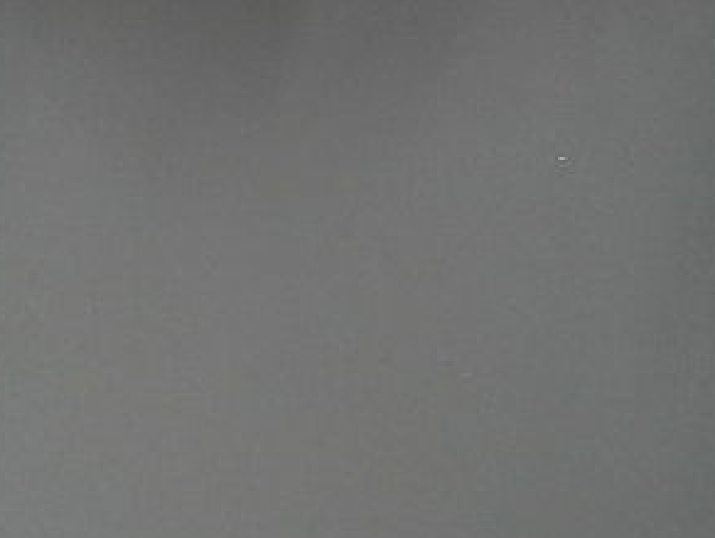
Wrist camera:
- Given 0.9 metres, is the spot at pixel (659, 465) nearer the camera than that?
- Yes.
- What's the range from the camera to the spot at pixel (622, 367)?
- It's about 0.367 metres away.
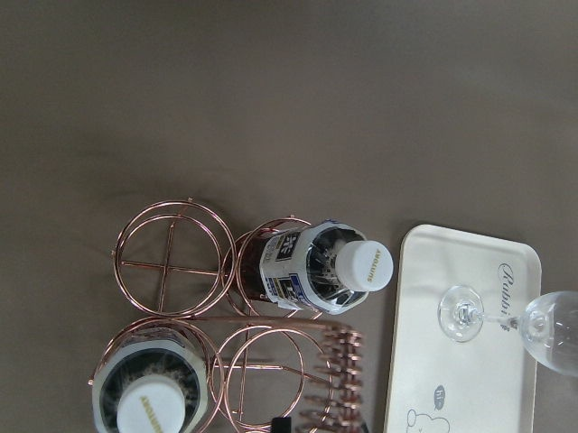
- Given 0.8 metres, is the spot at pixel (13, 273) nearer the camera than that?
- Yes.
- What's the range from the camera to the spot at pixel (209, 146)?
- It's about 0.432 metres away.
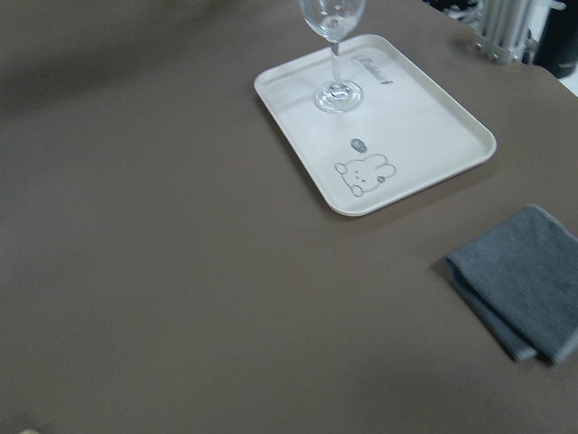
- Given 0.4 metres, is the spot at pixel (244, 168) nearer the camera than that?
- No.
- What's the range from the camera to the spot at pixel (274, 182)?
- It's about 0.520 metres away.
